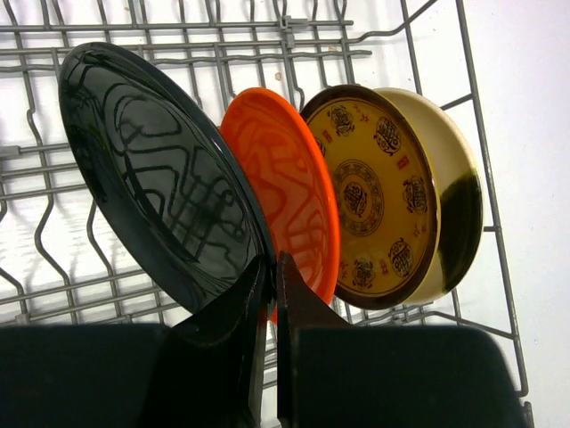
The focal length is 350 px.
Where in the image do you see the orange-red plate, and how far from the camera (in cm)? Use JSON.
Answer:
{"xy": [289, 196], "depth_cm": 20.0}

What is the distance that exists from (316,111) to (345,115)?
0.077 feet

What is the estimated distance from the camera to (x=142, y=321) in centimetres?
26.2

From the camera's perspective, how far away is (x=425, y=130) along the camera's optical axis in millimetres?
195

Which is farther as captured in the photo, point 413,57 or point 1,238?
point 413,57

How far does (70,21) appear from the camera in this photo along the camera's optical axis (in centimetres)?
25.4

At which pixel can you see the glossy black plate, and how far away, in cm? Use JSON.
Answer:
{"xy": [160, 169], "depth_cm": 17.5}

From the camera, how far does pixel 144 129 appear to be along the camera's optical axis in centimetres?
16.4

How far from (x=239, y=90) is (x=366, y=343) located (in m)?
0.287

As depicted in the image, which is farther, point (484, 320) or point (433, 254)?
point (484, 320)

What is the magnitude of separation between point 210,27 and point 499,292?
380 mm

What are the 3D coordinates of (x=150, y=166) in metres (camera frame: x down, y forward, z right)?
(-0.025, 0.177, -0.069)

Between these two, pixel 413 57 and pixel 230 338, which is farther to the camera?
pixel 413 57

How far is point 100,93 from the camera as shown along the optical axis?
0.528 ft

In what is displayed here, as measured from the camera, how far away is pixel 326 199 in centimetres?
16.0

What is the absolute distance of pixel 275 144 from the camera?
7.88 inches

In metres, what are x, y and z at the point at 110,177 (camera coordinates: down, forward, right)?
(-0.022, 0.195, -0.098)

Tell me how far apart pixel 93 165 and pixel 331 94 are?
150 mm

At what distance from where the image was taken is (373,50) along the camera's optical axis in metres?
0.332
